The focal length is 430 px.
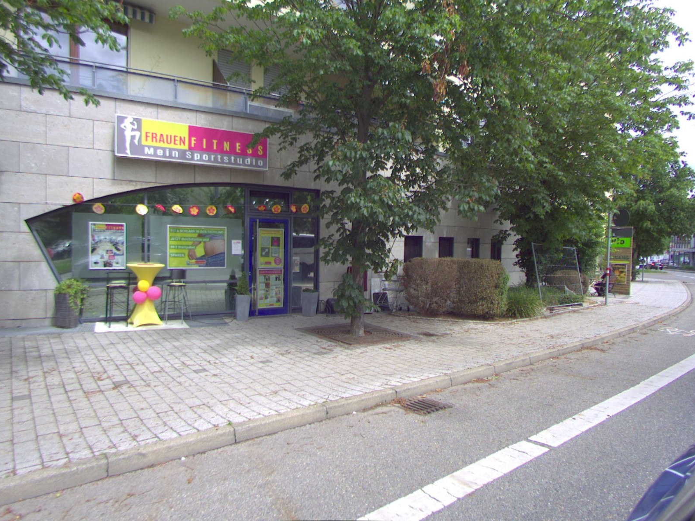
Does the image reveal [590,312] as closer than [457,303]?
No

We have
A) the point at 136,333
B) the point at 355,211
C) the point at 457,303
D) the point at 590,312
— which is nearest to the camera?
the point at 355,211

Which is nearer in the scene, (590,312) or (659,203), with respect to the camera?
(590,312)

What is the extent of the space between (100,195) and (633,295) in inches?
769

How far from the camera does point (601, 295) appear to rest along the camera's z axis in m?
18.1

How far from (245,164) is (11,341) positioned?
506 centimetres

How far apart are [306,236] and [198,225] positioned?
2.52 m

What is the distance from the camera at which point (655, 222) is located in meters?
29.3

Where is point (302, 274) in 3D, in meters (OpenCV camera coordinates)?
(-1.09, 0.31, 10.47)

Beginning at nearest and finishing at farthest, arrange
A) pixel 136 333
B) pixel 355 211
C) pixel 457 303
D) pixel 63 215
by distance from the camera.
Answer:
1. pixel 355 211
2. pixel 136 333
3. pixel 63 215
4. pixel 457 303

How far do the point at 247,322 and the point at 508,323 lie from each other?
234 inches

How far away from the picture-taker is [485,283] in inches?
404

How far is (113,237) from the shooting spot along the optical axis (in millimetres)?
8285

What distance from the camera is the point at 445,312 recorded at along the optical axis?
10.8 m

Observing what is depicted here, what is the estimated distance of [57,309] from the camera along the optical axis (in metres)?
7.52

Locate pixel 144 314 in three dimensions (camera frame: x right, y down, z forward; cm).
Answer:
(-386, 100, 808)

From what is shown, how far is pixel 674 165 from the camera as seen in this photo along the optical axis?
94.0 feet

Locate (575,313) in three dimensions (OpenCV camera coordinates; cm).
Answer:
(625, 140, 1207)

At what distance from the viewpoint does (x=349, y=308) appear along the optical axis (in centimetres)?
790

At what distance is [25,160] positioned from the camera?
7.45 meters

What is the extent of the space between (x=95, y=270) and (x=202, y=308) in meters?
2.25

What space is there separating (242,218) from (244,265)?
3.38ft

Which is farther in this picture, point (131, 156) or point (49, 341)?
point (131, 156)
